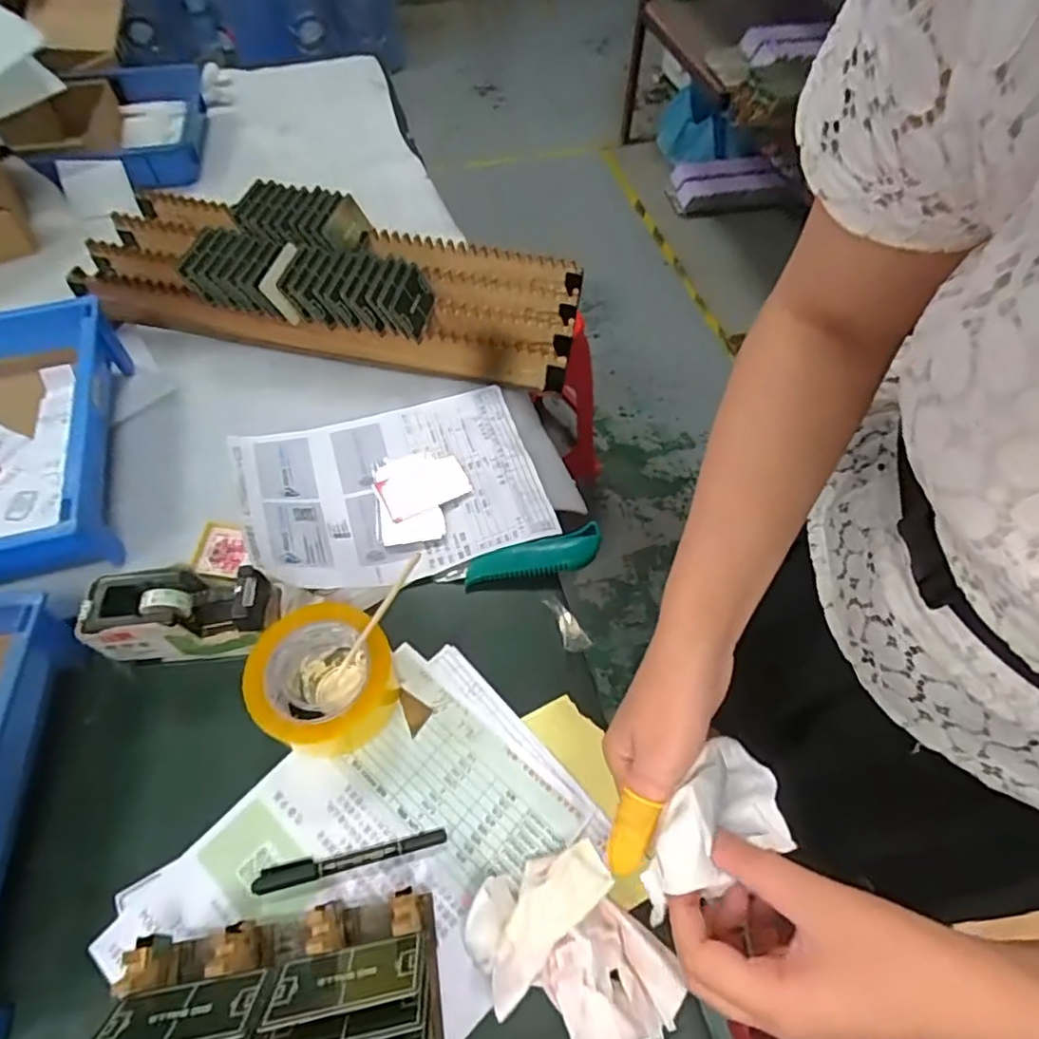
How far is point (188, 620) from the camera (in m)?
0.49
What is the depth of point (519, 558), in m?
0.57
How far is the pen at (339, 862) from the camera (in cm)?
45.8
